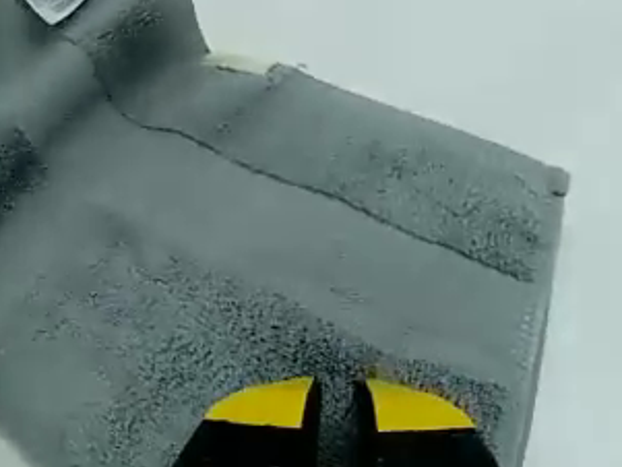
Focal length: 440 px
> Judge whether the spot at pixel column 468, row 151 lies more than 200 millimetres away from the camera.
Nope.
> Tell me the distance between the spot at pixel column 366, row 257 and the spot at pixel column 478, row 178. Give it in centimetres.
approx 6 centimetres
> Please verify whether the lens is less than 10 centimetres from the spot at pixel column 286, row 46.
Nope.
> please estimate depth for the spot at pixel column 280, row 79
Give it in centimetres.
19 centimetres from the camera.
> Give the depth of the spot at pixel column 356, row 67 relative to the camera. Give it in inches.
Around 9 inches.
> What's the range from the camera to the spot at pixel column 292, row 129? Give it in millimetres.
Maybe 179 millimetres.
